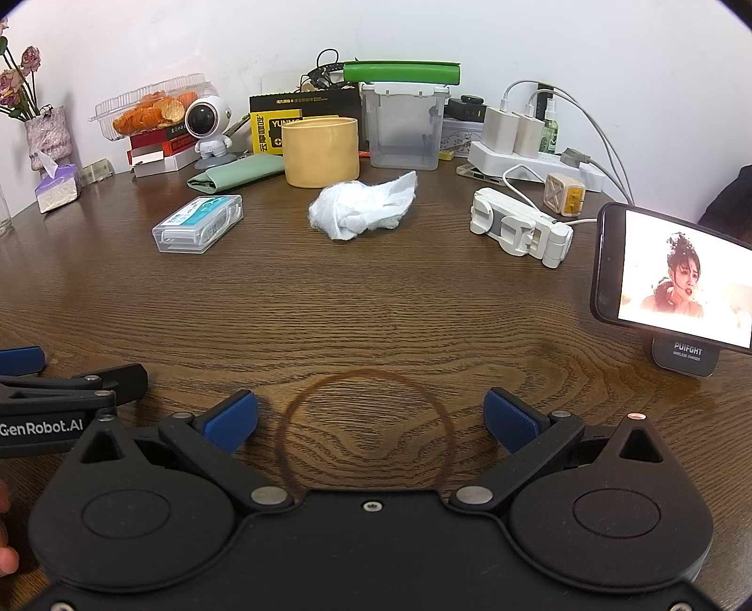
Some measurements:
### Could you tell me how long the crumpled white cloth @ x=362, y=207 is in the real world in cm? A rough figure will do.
About 9 centimetres.

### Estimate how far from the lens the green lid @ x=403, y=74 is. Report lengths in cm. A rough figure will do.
About 36 centimetres.

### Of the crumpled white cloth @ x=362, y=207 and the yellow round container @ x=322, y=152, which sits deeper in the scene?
The yellow round container.

